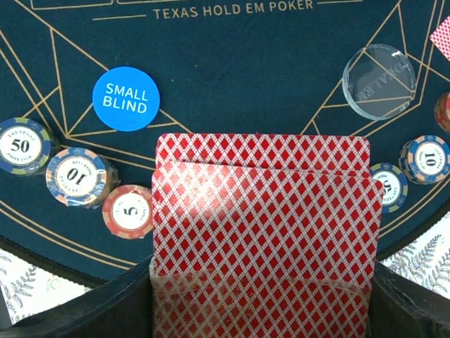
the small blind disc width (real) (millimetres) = 51
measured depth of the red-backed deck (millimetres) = 104
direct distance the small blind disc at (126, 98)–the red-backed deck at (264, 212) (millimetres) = 225
